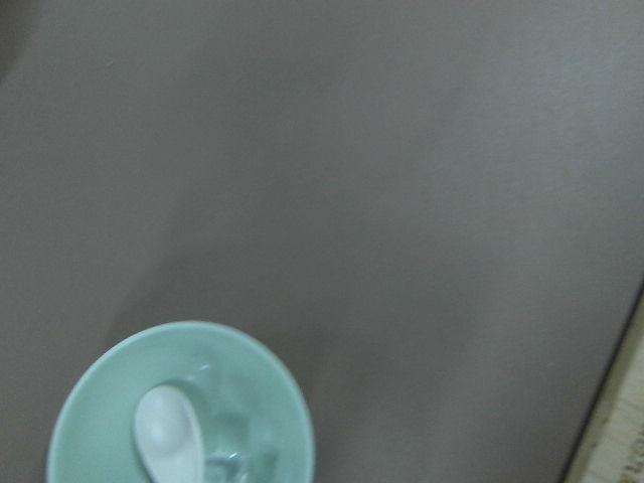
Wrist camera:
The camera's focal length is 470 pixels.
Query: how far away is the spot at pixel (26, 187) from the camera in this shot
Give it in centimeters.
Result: It's 31.9cm away.
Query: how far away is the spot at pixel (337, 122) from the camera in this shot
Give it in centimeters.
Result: It's 32.7cm away.
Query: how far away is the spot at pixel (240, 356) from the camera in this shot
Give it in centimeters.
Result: It's 26.8cm away.
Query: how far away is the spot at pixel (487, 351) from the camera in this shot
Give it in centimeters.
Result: It's 29.6cm away.
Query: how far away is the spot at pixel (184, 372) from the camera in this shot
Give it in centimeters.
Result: It's 28.8cm away.
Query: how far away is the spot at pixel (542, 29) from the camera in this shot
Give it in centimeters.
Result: It's 34.0cm away.
